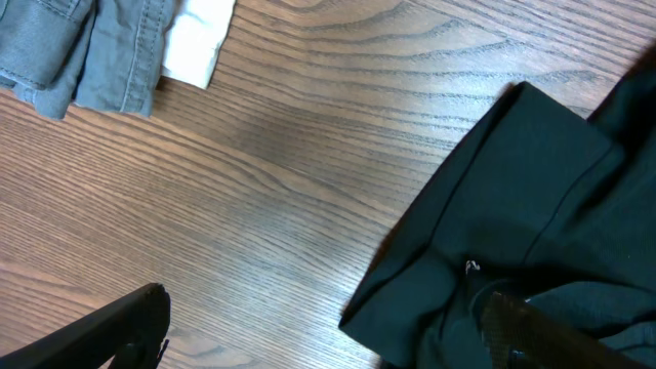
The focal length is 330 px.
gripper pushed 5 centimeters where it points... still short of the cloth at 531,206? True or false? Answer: true
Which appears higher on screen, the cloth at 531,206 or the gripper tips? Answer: the cloth at 531,206
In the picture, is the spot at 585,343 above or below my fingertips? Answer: below
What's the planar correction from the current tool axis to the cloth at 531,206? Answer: 12.6 centimeters to the right, 3.0 centimeters down
